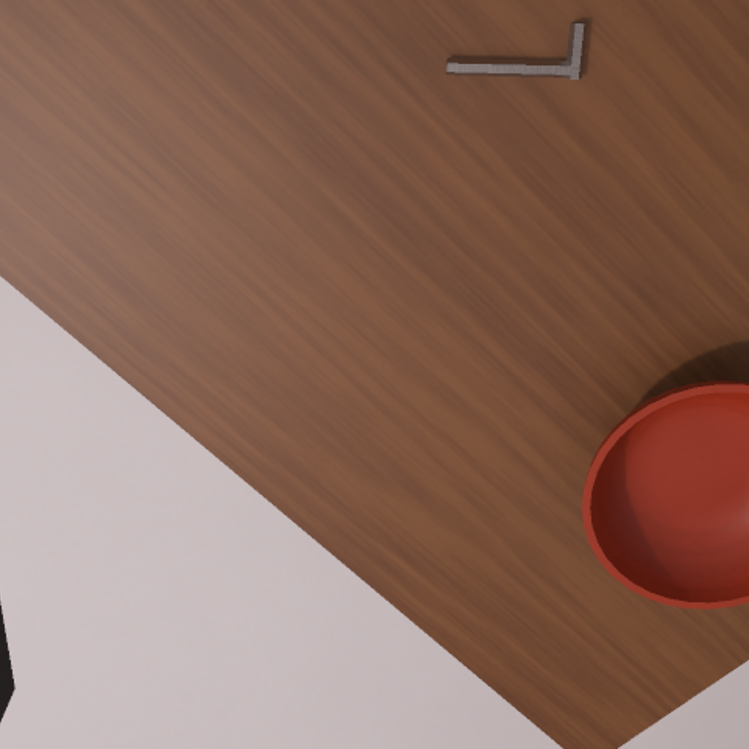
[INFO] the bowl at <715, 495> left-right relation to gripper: right
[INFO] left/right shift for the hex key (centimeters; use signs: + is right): +4
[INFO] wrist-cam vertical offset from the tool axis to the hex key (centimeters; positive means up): +2
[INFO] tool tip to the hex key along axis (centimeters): 27
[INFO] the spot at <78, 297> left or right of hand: left
